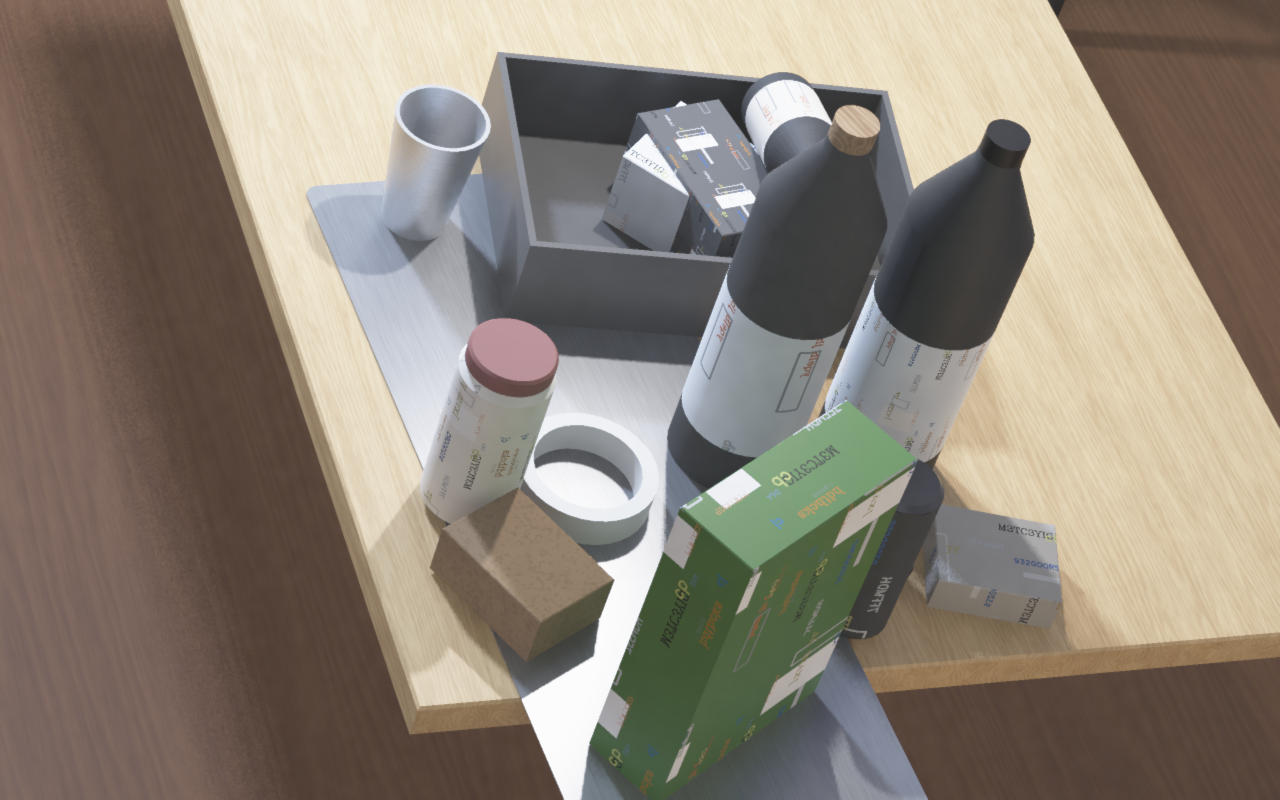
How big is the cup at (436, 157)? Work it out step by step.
Actual size ~ 11.0 cm
Edges: (425, 240), (447, 87)
Apparent size = sqrt((447 - 425)**2 + (240 - 87)**2) = 155 px
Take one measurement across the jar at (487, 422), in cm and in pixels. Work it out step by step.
Actual size ~ 6.4 cm
Edges: (443, 408), (537, 438)
Apparent size = sqrt((537 - 443)**2 + (438 - 408)**2) = 99 px
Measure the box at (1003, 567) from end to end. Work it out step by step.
Actual size ~ 9.4 cm
Edges: (924, 553), (1059, 578)
Apparent size = sqrt((1059 - 924)**2 + (578 - 553)**2) = 137 px
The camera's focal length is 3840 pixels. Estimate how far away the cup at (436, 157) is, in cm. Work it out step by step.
Distance from the camera = focal length * actual size / apparent size = 3840 * 11.0 / 155 = 272.5 cm
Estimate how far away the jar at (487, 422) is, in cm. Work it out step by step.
Distance from the camera = focal length * actual size / apparent size = 3840 * 6.4 / 99 = 248.2 cm
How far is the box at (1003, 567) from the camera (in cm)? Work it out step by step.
Distance from the camera = focal length * actual size / apparent size = 3840 * 9.4 / 137 = 263.5 cm
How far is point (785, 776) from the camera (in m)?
2.47
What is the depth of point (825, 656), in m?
2.50
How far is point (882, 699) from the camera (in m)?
3.76
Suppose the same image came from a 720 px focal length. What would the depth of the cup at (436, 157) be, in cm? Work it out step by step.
Distance from the camera = focal length * actual size / apparent size = 720 * 11.0 / 155 = 51.1 cm
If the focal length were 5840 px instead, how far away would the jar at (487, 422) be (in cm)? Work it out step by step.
Distance from the camera = focal length * actual size / apparent size = 5840 * 6.4 / 99 = 377.5 cm
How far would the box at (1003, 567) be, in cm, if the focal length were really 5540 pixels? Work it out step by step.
Distance from the camera = focal length * actual size / apparent size = 5540 * 9.4 / 137 = 380.1 cm
